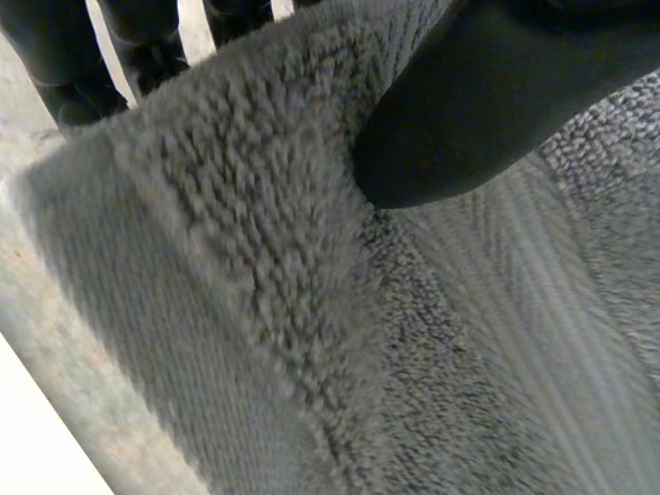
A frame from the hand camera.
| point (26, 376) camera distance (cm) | 63.2 |
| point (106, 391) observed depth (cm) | 64.5 |
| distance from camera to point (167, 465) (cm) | 65.1 |
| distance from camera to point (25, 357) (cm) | 63.3 |
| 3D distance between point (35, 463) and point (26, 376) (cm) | 10.6 |
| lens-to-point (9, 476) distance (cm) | 60.3 |
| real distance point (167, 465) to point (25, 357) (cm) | 23.0 |
